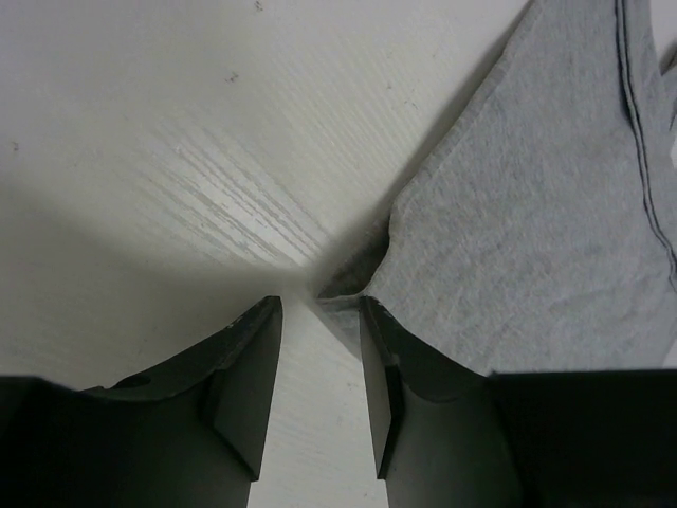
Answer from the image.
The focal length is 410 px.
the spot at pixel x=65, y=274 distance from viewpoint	11.2 cm
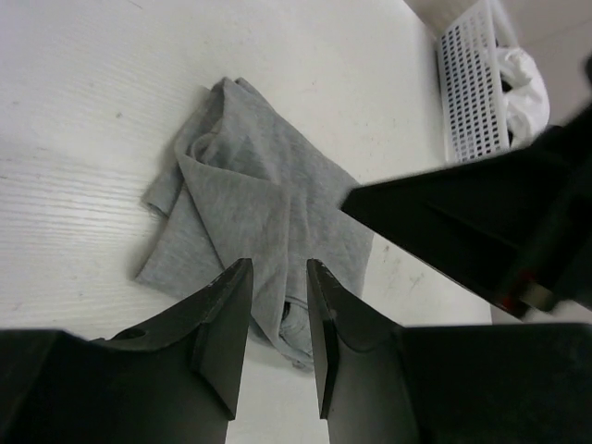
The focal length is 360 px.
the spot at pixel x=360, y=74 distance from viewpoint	46.1 cm
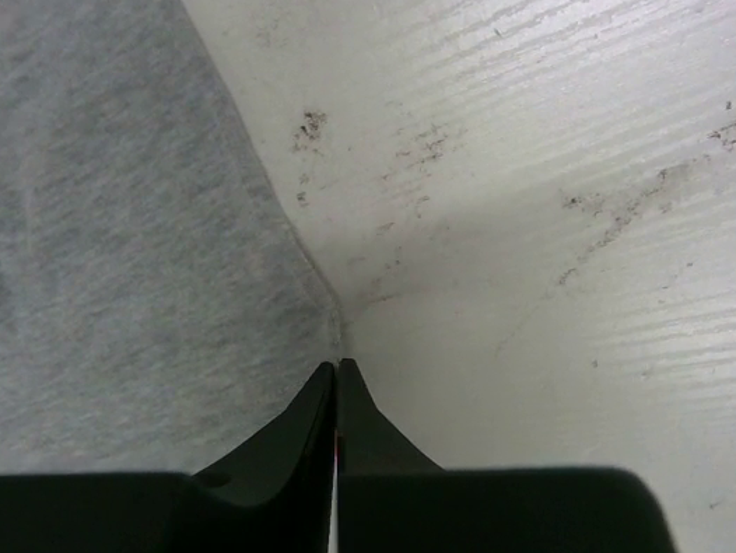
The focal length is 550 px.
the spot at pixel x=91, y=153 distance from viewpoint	16.1 cm
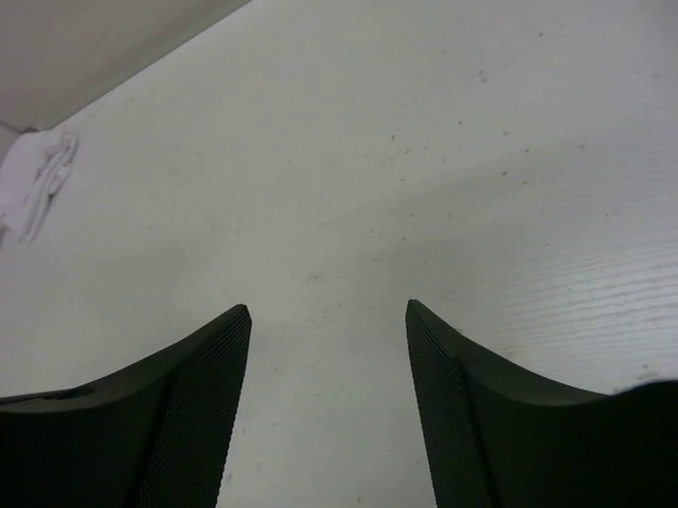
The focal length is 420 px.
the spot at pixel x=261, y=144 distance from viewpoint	40.3 cm
